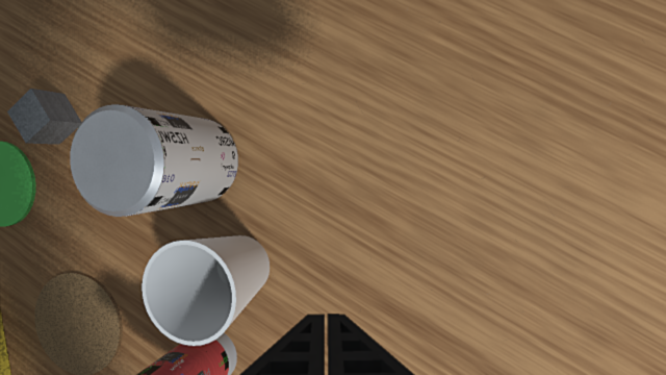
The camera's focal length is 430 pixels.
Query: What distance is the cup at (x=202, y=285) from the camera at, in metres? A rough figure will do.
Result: 0.36 m
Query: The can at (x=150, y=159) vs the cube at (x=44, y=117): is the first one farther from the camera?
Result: no
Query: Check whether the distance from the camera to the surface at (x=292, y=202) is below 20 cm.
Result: no
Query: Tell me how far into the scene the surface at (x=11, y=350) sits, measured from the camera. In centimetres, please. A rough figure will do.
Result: 46 cm
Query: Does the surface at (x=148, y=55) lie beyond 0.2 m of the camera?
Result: yes
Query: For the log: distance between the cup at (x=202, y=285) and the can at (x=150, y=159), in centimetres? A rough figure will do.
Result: 14 cm
